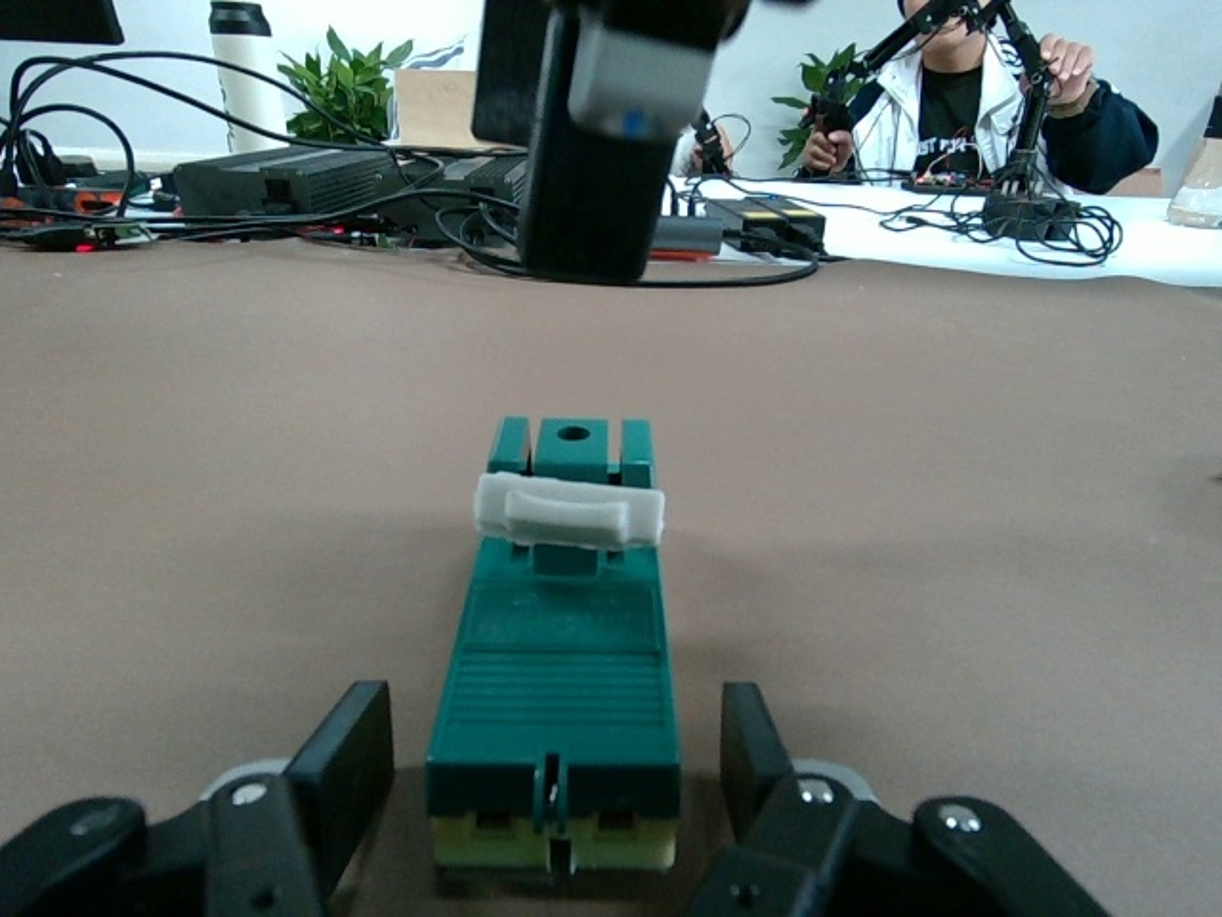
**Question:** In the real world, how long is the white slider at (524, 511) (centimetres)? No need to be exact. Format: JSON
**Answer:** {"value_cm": 4}

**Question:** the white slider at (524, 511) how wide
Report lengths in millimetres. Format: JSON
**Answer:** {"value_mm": 13}

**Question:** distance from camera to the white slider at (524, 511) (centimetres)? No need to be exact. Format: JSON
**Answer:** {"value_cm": 15}

